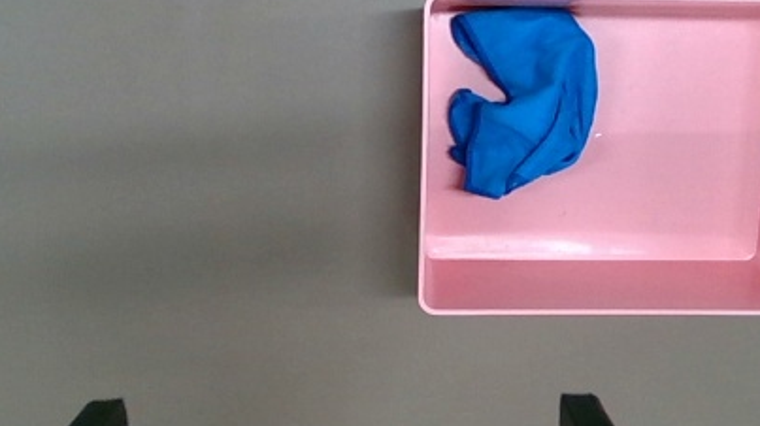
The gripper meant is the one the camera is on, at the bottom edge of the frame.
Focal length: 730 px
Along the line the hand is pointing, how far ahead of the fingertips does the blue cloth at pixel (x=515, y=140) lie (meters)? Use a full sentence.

Only counting the approach direction, the blue cloth at pixel (x=515, y=140) is forward of the fingertip plane by 0.425 m.

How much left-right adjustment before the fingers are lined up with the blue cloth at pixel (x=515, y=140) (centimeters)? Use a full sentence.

Seen from the wrist camera, the blue cloth at pixel (x=515, y=140) is offset from the fingertips by 11.3 cm right.

